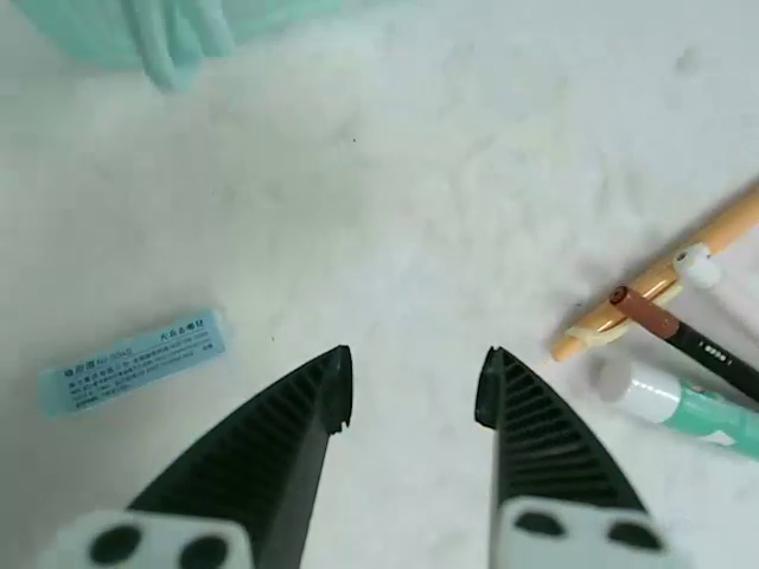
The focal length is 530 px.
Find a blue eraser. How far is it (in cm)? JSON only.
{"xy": [132, 362], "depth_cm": 17.6}
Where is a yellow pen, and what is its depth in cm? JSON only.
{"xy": [665, 279], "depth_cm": 21.0}
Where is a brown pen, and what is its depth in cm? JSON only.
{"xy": [694, 344], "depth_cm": 20.0}
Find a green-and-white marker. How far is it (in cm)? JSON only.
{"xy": [694, 414], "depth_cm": 19.6}
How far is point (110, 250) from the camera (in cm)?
18.8
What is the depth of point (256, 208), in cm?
19.7
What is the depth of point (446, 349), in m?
0.204
